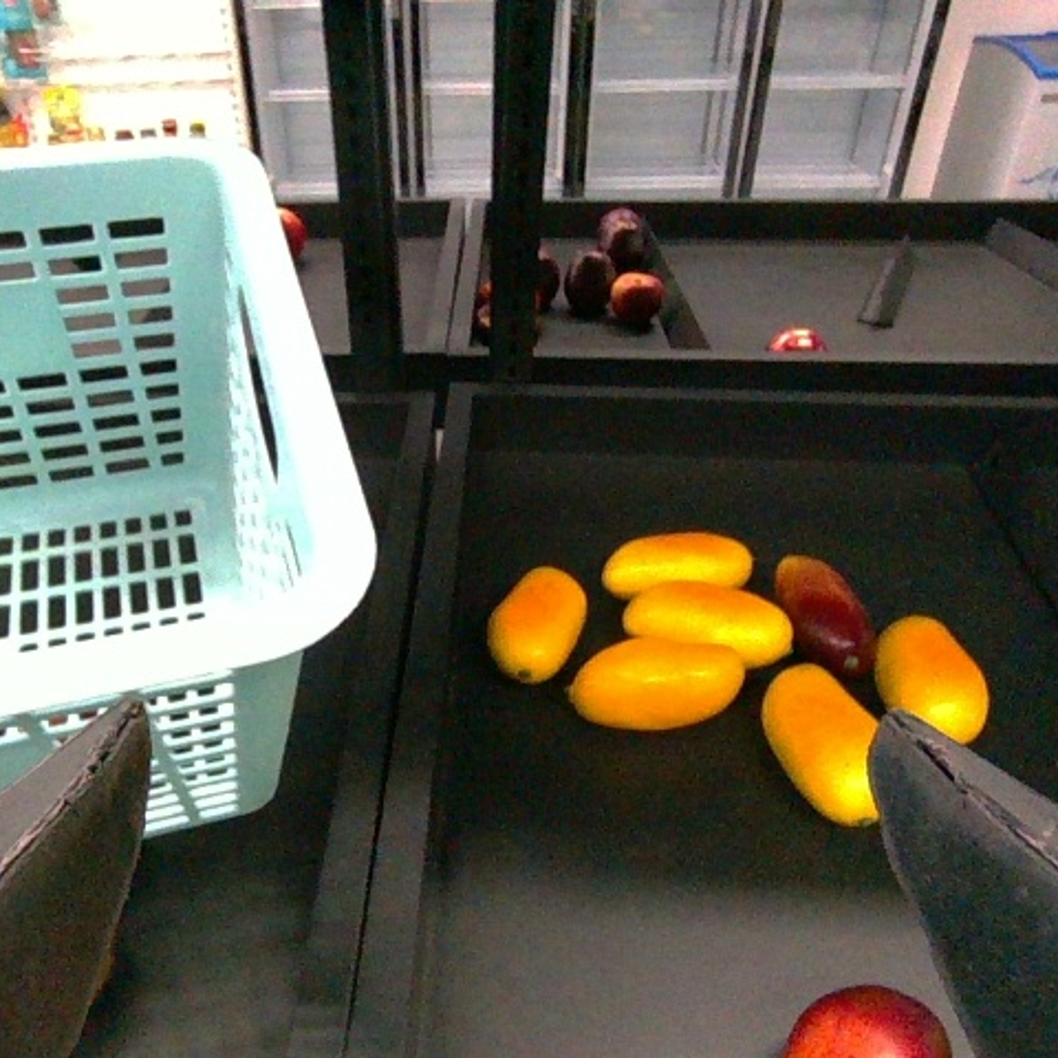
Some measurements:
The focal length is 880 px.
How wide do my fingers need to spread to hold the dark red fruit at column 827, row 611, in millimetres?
52 millimetres
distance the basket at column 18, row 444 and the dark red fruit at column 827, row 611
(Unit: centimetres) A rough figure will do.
55 centimetres
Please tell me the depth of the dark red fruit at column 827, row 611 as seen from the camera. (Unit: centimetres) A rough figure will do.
65 centimetres
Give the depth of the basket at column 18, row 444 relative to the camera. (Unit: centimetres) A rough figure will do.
45 centimetres
